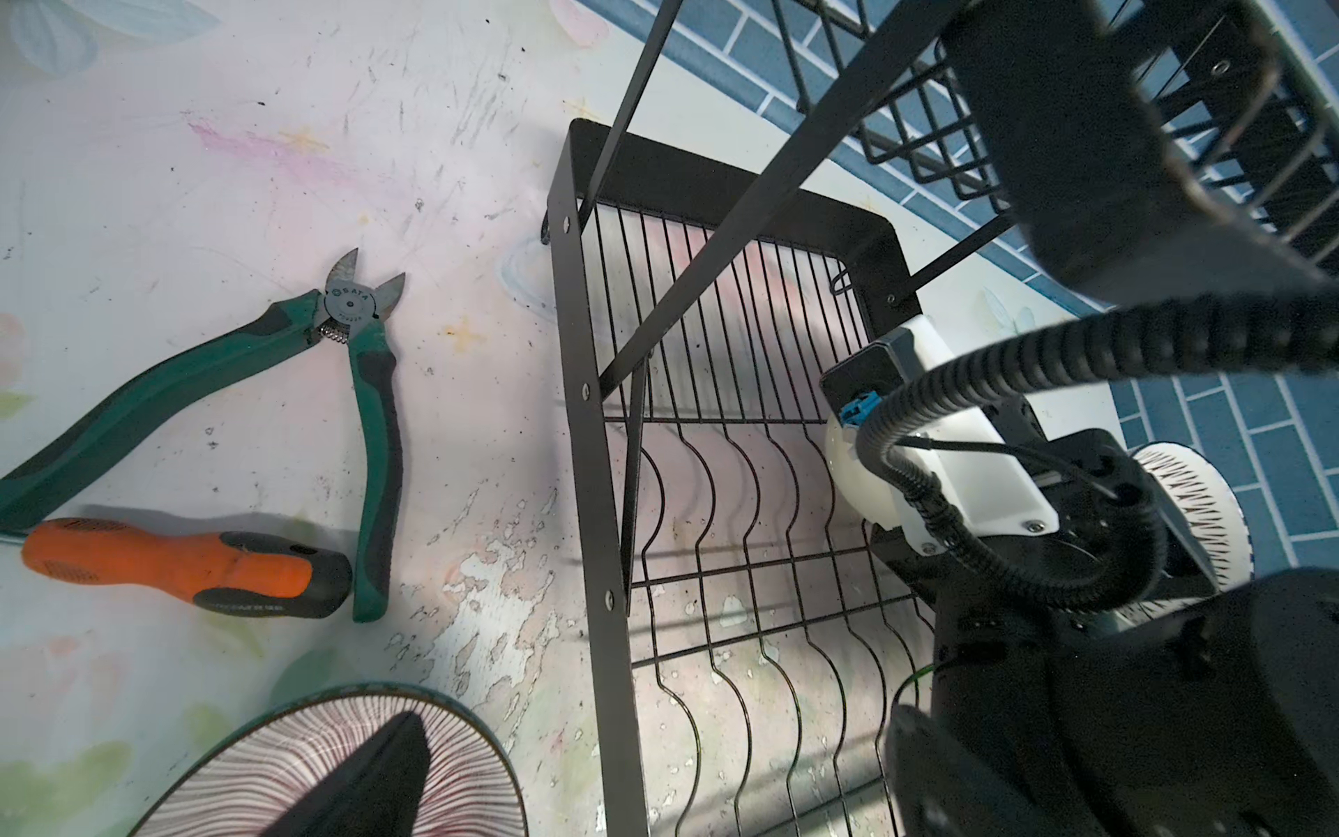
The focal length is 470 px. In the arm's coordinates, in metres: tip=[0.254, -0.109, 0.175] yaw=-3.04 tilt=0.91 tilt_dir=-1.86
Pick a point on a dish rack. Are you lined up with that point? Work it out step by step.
Dish rack: pixel (590, 434)
Going straight down, the gripper lands at: (498, 677)
Offset right in the image ≈ 0.023 m
Offset up in the image ≈ 0.103 m
Image right, in the arm's axes = (cos(yaw), sin(yaw)) = (cos(-3.04), sin(-3.04)) = (-0.995, -0.101)
Image up, in the arm's axes = (-sin(yaw), cos(yaw)) = (0.101, -0.995)
Move = offset right × image right + offset up × image up = 0.023 × (-0.995, -0.101) + 0.103 × (0.101, -0.995) = (-0.012, -0.105) m
New position = tip + move = (0.254, -0.109) + (-0.012, -0.105) = (0.242, -0.214) m
Distance to move = √((-0.012)² + (-0.105)²) = 0.106 m
Lined up (within 0.02 m)? 0.106 ≥ 0.02, so no
